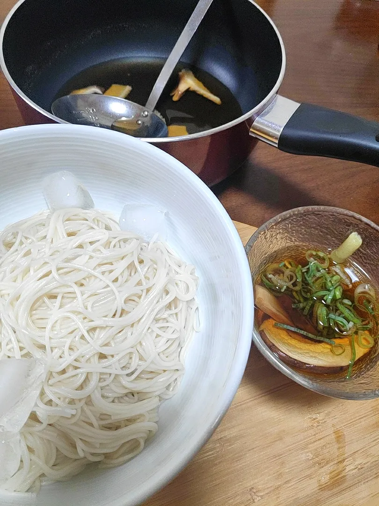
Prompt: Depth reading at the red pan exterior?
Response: Around 30.0 cm.

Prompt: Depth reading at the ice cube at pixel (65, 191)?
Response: Around 30.6 cm.

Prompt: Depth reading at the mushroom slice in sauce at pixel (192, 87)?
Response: Around 39.7 cm.

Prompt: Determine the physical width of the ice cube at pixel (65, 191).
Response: Something like 2.6 cm.

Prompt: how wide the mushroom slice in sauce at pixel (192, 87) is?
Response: That'd be about 2.4 cm.

